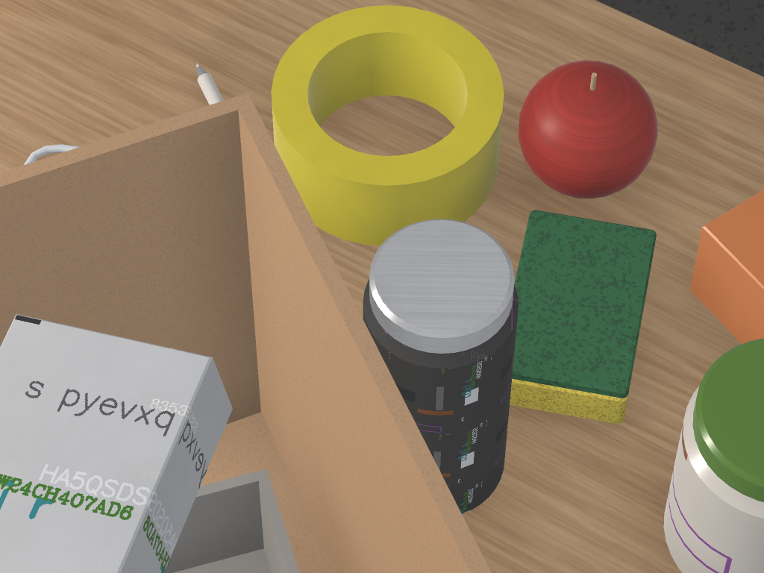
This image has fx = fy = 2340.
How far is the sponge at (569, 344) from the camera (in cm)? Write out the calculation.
Actual span ≈ 9.5 cm
Endpoints: (558, 412), (592, 219)
Apparent span = sqrt((592 - 558)^2 + (412 - 219)^2) = 196 px
Depth = focal length * actual span / apparent span = 2340 * 9.5 / 196 = 113.4 cm
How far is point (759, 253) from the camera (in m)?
1.054
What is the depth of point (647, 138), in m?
1.102
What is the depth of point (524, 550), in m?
1.026
